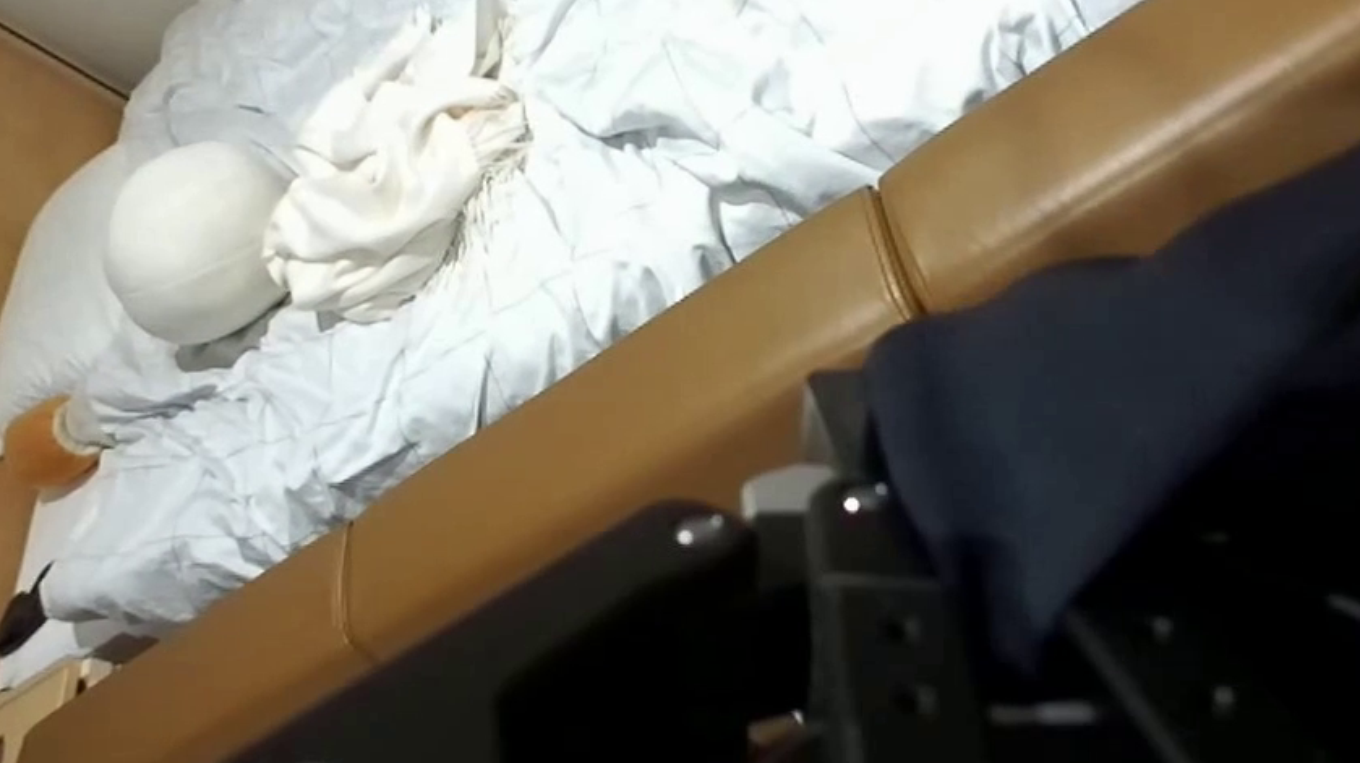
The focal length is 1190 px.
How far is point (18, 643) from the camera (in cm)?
200.0
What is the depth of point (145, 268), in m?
1.733
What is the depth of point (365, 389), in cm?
159.5
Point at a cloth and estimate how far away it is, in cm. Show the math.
Pixel: (414, 128)
Edge pixels: (293, 303), (503, 9)
Apparent size = sqrt((503 - 293)**2 + (303 - 9)**2) = 361 px
True size ~ 52.2 cm
Depth = focal length * true size / apparent size = 1190 * 52.2 / 361 = 172.1 cm
